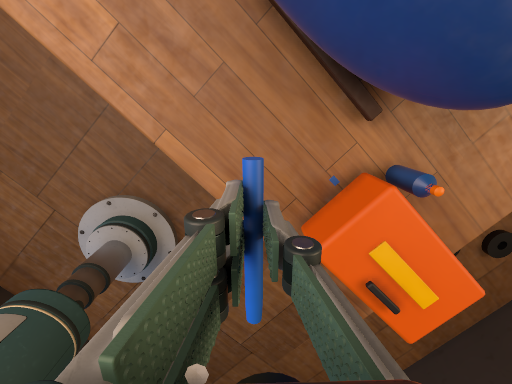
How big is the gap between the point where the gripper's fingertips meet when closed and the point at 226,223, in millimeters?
42

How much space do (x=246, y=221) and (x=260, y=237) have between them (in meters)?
0.018

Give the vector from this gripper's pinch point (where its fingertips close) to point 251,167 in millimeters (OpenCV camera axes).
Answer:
(-1, -43, -6)

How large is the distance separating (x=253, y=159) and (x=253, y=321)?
0.475 feet

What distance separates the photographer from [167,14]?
0.487 meters

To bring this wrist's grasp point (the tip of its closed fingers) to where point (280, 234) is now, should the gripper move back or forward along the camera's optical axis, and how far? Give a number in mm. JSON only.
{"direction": "back", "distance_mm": 35}

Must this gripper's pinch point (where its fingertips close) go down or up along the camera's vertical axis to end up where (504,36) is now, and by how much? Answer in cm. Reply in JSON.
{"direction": "up", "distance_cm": 20.9}

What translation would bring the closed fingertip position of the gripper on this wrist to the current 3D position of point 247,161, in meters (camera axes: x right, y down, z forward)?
(-0.004, -0.047, -0.006)

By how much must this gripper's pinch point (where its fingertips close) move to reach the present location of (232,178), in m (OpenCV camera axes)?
(-0.057, -0.060, 0.420)

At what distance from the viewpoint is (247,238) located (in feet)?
0.612

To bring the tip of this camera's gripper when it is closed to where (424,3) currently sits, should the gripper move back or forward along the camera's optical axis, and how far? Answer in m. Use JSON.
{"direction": "forward", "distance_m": 0.099}

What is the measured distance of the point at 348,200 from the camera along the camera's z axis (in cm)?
54.5

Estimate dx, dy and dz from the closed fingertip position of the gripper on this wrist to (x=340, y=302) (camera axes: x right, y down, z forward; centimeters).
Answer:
(3.5, 1.8, -8.1)

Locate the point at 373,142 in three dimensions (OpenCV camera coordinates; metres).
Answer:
(0.286, -0.120, 0.575)

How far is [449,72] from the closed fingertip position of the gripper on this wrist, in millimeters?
366

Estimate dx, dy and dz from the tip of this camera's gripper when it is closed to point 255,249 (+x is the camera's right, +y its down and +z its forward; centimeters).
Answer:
(0.1, 2.0, 1.4)

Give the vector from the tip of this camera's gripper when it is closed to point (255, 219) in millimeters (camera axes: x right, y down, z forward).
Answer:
(1, -5, 7)

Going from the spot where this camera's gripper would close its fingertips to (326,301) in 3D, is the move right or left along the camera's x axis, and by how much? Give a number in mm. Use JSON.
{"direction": "right", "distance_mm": 27}

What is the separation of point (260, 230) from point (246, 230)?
0.036ft

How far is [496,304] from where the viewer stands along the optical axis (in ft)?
5.396
